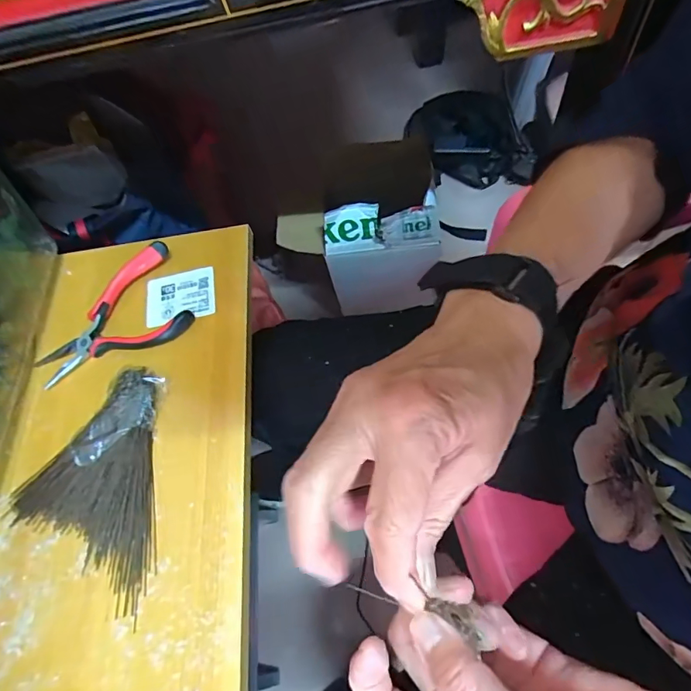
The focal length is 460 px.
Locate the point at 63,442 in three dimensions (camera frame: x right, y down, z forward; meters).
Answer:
(-0.209, 0.072, 0.341)

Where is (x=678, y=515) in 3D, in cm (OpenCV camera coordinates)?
(17.2, 8.8, 23.7)

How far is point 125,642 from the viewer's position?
0.277 metres

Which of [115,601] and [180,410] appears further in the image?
[180,410]

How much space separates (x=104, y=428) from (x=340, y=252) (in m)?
0.466

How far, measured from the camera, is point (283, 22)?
31.2cm

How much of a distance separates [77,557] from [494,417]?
0.286 m

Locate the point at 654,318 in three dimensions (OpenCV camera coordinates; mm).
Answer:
(182, -16, 270)

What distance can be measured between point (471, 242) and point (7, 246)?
0.815 m

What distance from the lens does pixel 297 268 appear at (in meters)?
0.984

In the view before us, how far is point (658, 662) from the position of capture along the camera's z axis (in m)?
0.325

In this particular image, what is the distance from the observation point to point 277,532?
767 millimetres

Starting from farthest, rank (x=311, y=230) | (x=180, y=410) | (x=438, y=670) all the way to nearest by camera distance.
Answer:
1. (x=311, y=230)
2. (x=180, y=410)
3. (x=438, y=670)

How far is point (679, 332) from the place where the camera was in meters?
0.242

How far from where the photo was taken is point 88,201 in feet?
2.247

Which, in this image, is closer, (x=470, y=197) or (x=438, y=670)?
(x=438, y=670)

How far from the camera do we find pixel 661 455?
0.237m

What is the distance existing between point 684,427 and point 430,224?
49.4 centimetres

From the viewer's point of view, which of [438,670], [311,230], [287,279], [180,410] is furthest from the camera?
[287,279]

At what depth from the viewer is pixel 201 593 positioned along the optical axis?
28.5 centimetres

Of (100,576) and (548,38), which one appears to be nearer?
(100,576)

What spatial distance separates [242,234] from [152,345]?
128 millimetres

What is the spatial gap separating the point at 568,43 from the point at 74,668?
0.550m
